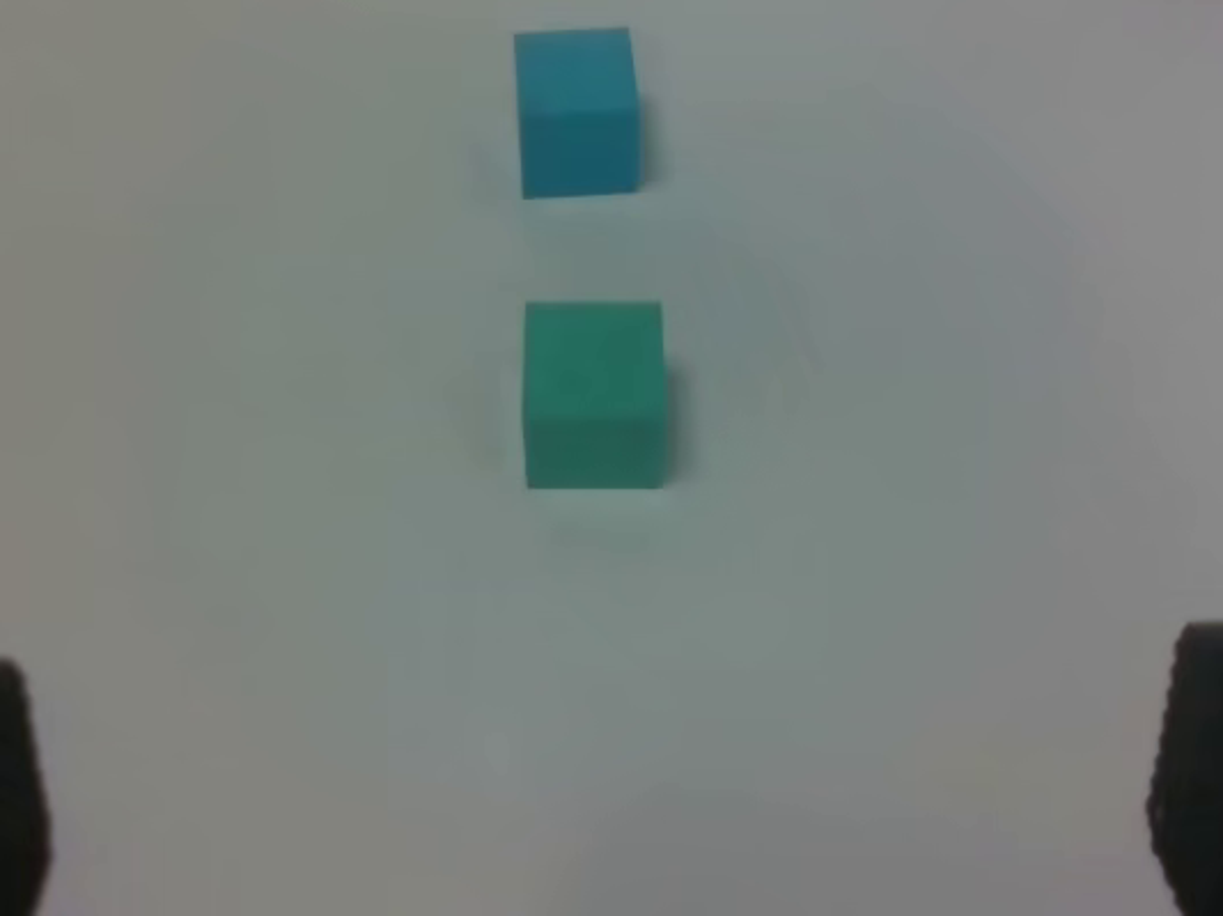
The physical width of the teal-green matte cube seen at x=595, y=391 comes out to 4.0 cm.
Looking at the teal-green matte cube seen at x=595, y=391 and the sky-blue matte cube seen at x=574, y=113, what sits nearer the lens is the teal-green matte cube.
